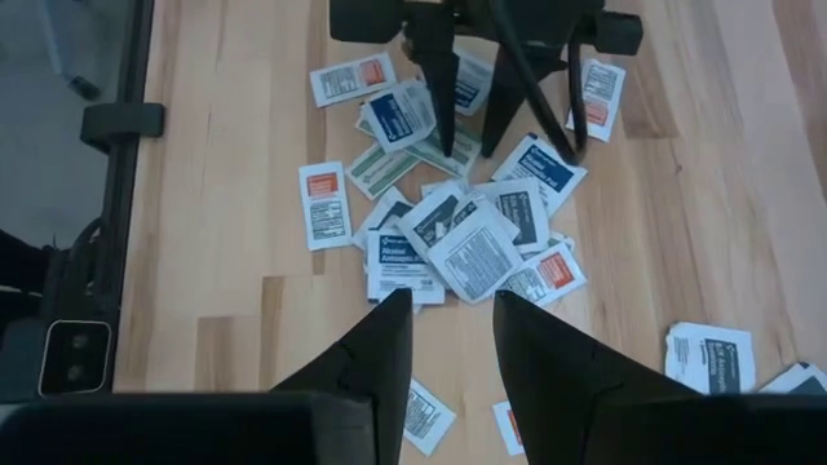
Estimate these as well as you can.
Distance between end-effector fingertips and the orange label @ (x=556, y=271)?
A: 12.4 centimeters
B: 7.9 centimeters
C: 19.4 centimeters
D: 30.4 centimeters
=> C
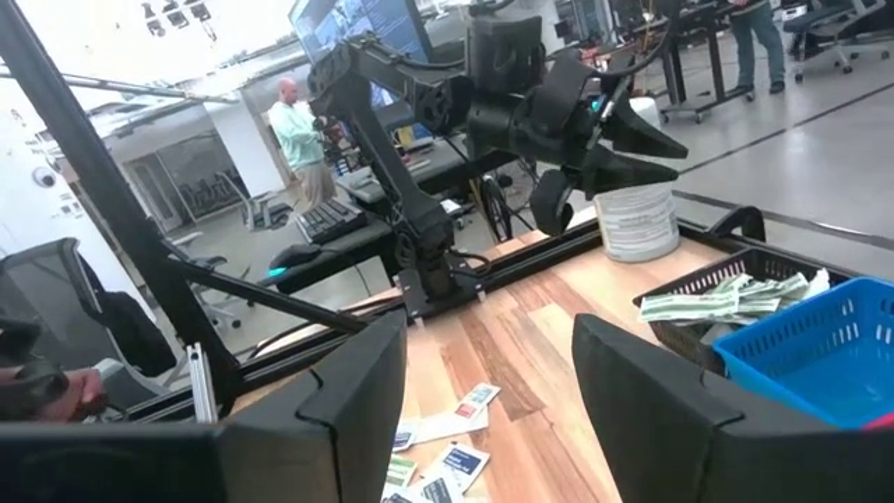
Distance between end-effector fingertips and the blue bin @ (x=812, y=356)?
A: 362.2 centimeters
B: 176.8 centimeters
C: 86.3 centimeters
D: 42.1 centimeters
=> D
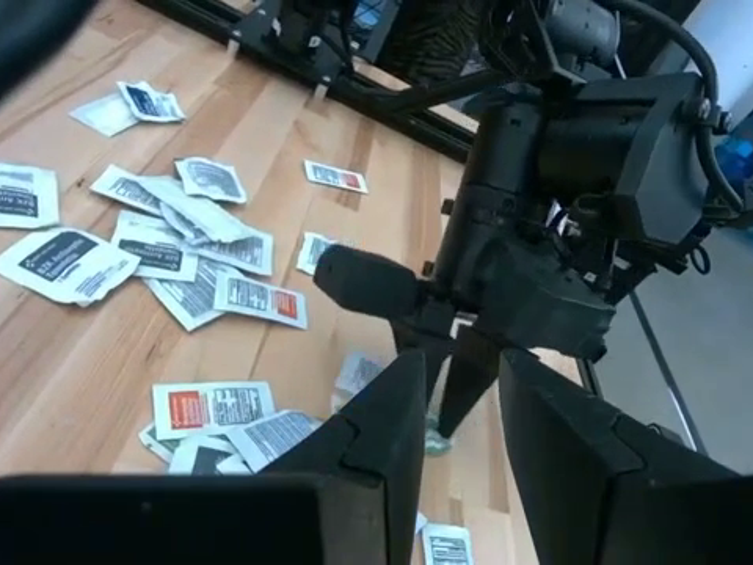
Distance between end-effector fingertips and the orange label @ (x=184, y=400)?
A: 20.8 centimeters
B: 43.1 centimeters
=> A
